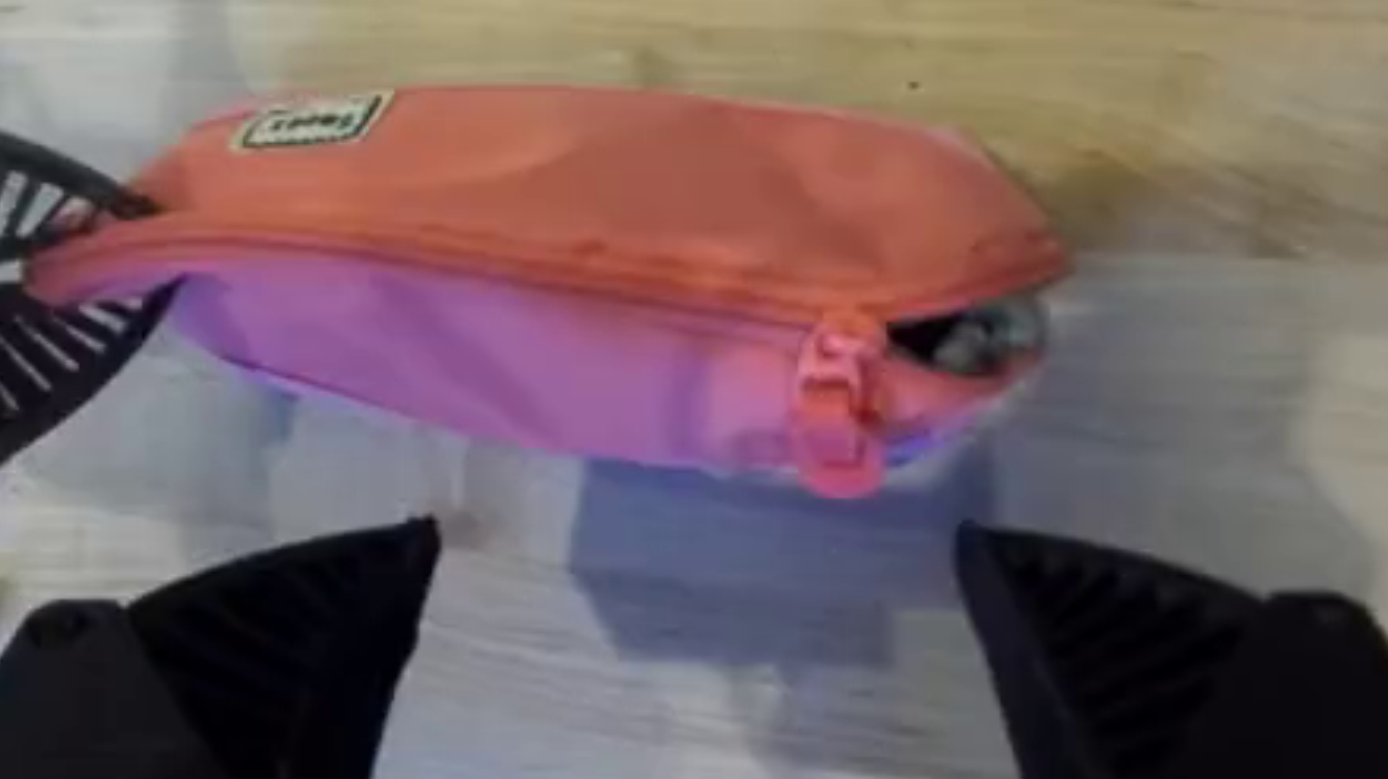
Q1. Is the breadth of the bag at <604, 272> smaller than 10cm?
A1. Yes.

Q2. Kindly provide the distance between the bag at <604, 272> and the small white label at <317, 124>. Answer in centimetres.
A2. Approximately 9.7cm.

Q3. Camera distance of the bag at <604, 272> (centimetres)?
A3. Approximately 21.6cm.

